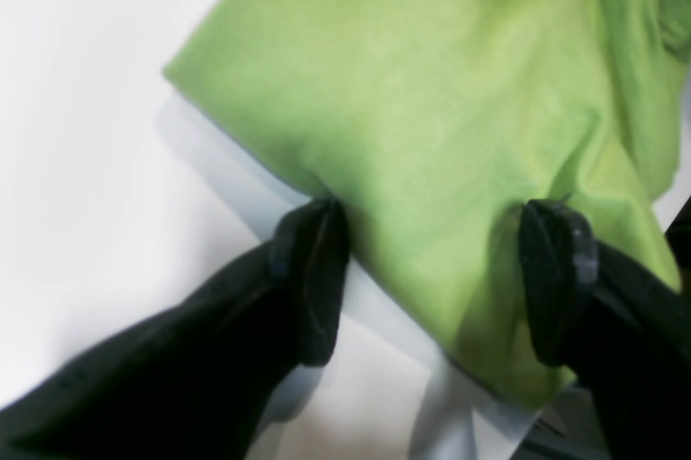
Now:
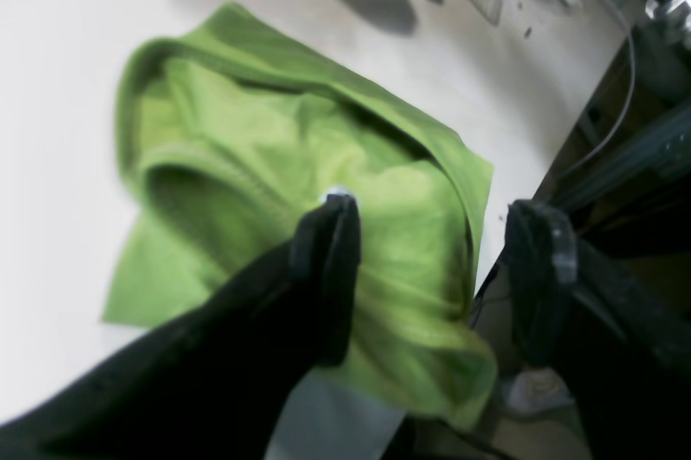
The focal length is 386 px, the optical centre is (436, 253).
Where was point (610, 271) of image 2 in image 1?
on the gripper
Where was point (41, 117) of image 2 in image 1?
out of view
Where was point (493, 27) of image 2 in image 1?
out of view
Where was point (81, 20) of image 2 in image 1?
out of view
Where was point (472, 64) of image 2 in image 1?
out of view
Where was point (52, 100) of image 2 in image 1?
out of view
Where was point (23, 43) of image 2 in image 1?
out of view
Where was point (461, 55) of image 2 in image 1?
out of view
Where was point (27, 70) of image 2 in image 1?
out of view
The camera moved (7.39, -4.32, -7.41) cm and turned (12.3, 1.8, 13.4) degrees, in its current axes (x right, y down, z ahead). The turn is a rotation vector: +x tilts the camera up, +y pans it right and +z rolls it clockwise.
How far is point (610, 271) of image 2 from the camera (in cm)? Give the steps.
Same point in image 1: it moves with the camera, so can't triangulate
Estimated depth ~ 7.5 cm
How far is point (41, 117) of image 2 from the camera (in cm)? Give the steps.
Same point in image 1: out of view, so can't triangulate
Estimated depth ~ 17.6 cm
